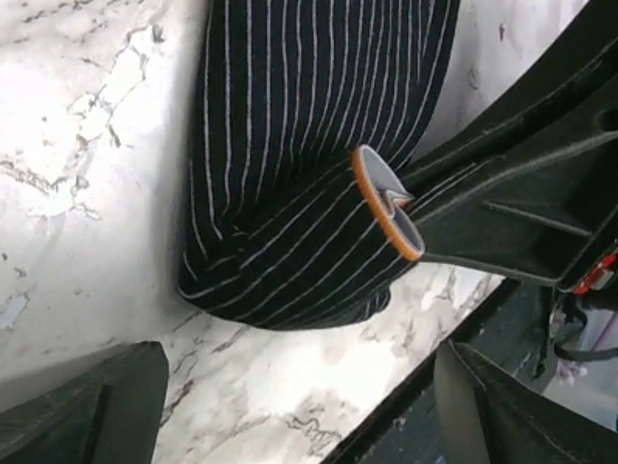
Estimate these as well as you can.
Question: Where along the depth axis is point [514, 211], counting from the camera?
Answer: Around 0.202 meters.

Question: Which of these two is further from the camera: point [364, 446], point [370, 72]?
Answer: Point [364, 446].

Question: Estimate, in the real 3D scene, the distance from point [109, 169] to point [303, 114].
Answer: Around 0.057 meters.

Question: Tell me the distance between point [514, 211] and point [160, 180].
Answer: Around 0.118 meters.

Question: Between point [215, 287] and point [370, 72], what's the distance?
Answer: Around 0.082 meters.

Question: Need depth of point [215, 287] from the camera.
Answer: Around 0.154 meters.

